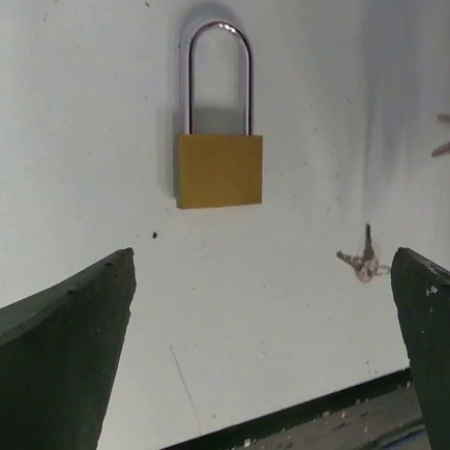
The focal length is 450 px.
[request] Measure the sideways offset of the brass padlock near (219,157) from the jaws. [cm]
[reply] 2.7 centimeters to the left.
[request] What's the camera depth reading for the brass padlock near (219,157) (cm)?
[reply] 27.2 centimeters.
